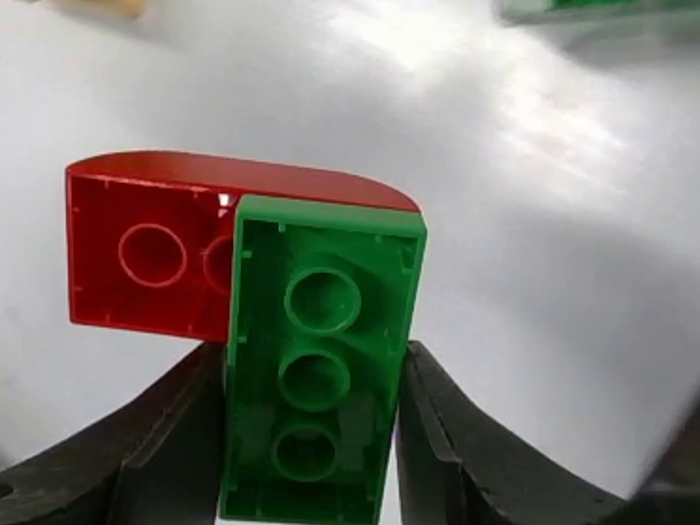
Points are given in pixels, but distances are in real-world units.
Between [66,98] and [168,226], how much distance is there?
298mm

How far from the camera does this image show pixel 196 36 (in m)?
0.35

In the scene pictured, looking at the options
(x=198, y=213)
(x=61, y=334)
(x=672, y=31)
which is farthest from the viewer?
(x=61, y=334)

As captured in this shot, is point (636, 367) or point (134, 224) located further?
point (636, 367)

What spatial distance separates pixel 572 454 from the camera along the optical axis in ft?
0.95

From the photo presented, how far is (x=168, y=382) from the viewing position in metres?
0.11

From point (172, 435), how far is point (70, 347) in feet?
1.11

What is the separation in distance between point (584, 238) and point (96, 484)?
23.7 cm

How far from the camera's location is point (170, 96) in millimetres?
362

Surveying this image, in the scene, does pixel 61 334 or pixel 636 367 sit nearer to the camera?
pixel 636 367

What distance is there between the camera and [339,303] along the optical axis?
0.419 ft

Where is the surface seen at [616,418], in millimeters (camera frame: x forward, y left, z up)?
(281, -101, -59)

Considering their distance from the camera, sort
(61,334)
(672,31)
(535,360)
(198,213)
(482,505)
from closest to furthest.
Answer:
(482,505)
(198,213)
(672,31)
(535,360)
(61,334)

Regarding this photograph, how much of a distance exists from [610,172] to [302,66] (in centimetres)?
14.0

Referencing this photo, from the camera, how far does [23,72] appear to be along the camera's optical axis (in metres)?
0.41

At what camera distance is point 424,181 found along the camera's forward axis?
1.007ft

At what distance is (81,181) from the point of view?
130 mm

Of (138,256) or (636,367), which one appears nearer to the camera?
(138,256)

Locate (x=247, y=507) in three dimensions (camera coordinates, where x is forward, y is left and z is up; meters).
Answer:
(0.141, 0.020, -0.047)

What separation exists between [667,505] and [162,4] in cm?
36.9

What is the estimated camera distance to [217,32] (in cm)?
34.7

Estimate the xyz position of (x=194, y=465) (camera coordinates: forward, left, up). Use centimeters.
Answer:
(10.9, 2.3, -3.0)

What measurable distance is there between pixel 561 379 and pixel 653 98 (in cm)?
11.0
